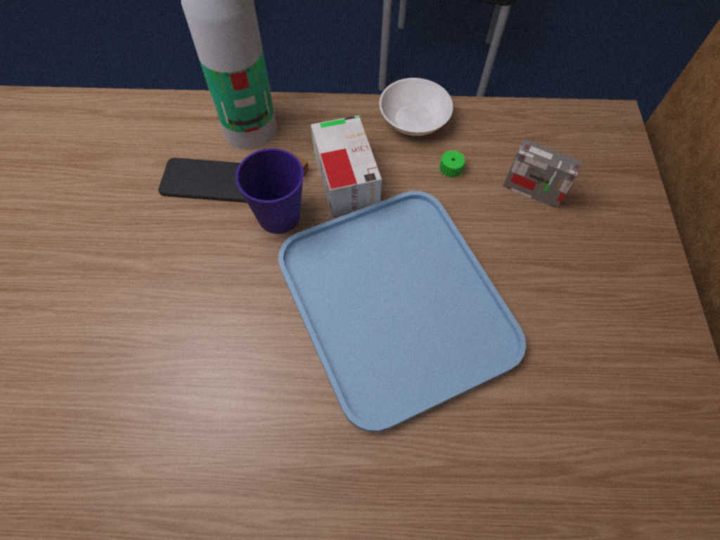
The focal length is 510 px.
From the viewpoint of this photo, the spot at pixel (x=489, y=254) is 739mm away.
As the crow flies, the box at pixel (x=346, y=165) to the cup at pixel (x=271, y=184) is 115mm.
As far as I can tell, the bowl at pixel (x=415, y=106) is 865mm from the camera.
In this image, the depth of the spot at pixel (x=314, y=145) is roughly 774mm.
The depth of the cup at pixel (x=271, y=184) is 747mm.
From the lens, the box at pixel (x=346, y=165) is about 724mm away.
Measured from the camera, the gear at pixel (x=452, y=164) is 787mm away.
As far as I can tell, the spot at pixel (x=408, y=3) is 2268mm from the camera.
